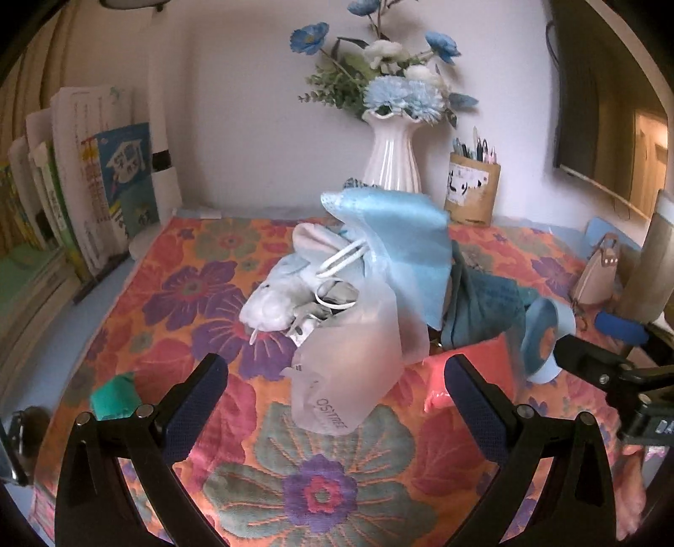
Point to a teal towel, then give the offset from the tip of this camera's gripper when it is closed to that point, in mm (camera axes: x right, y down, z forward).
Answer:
(485, 312), offset (119, -11, 47)

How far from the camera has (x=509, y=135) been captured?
354mm

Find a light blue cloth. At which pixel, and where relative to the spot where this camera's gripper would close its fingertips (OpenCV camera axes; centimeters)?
(396, 236), offset (2.8, -5.5, -1.8)

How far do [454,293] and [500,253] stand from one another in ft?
0.701

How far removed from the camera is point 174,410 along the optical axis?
0.062 m

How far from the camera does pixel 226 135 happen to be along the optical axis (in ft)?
1.167

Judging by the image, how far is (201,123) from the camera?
1.108 feet

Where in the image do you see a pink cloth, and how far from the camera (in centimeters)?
[494, 362], 14.1 centimeters

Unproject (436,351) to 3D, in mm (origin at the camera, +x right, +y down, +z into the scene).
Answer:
(79, 54, 184)

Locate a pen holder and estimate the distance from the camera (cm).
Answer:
(472, 194), 35.7 cm

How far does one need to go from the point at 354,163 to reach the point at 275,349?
334mm

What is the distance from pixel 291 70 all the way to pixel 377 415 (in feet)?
1.485

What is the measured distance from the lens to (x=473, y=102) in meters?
0.312

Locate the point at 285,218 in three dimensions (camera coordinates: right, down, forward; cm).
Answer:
(-7.2, -9.4, 37.7)

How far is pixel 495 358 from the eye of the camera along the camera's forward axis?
144mm

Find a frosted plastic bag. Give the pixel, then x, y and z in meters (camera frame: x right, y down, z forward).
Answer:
[354,354], at (0.010, 0.035, 0.120)

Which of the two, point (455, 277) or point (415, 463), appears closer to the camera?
point (415, 463)

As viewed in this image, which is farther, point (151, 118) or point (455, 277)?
point (151, 118)

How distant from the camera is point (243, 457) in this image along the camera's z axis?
115mm

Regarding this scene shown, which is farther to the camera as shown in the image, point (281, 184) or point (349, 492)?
point (281, 184)

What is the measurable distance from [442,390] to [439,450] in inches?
1.57

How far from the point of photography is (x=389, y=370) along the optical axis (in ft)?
0.436
